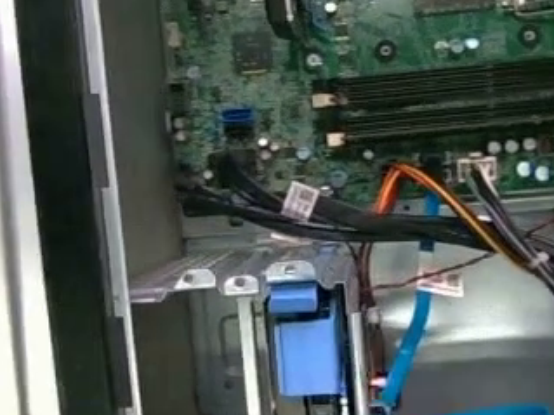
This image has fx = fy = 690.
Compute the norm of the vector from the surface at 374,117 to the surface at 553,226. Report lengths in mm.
~114 mm

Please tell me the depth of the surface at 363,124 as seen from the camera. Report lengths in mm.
~362 mm

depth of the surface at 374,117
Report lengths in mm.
~362 mm

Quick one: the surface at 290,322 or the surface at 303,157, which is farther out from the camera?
the surface at 303,157

